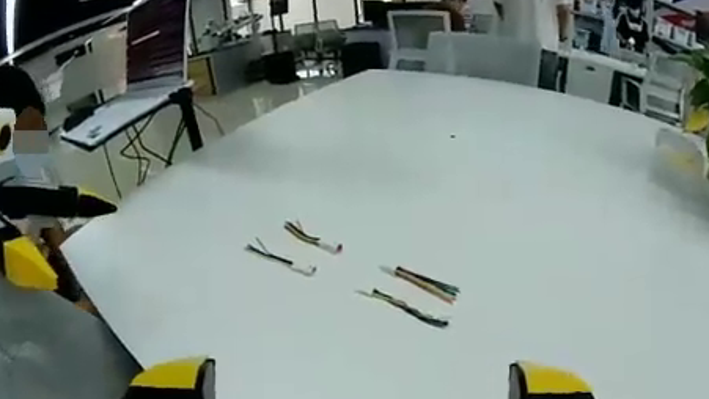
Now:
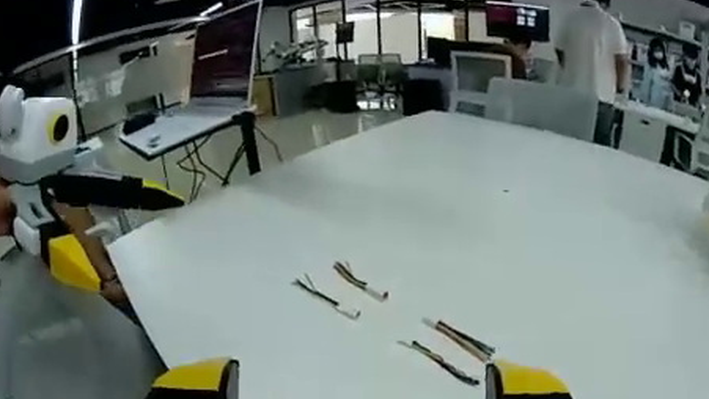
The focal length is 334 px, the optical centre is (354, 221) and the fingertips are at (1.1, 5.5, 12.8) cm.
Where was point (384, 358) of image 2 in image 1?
[344, 310]
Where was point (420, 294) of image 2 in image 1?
[374, 243]
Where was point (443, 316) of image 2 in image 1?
[401, 263]
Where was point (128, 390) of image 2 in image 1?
[96, 384]
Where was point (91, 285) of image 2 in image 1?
[49, 282]
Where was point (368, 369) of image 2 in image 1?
[331, 324]
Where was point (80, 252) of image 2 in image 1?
[35, 251]
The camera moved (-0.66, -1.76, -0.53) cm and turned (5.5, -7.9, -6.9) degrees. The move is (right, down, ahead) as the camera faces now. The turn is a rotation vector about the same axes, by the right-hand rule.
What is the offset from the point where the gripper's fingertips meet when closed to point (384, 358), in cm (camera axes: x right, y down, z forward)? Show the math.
Same point in image 1: (344, 310)
Lens distortion: too large to triangulate
Depth by eye ≈ 29.0 cm
Right of the camera ≈ 2.8 cm
Down from the camera ≈ 12.8 cm
Offset = (right, down, depth) − fingertips = (2.8, 12.8, 29.0) − (1.1, 5.5, 12.8) = (1.7, 7.3, 16.2) cm
Between the fingers? no
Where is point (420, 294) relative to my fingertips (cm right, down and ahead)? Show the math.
Same point in image 1: (374, 243)
Lens distortion: too large to triangulate
Depth by eye ≈ 36.3 cm
Right of the camera ≈ 7.4 cm
Down from the camera ≈ 8.2 cm
Offset = (right, down, depth) − fingertips = (7.4, 8.2, 36.3) − (1.1, 5.5, 12.8) = (6.3, 2.7, 23.5) cm
Between the fingers? no
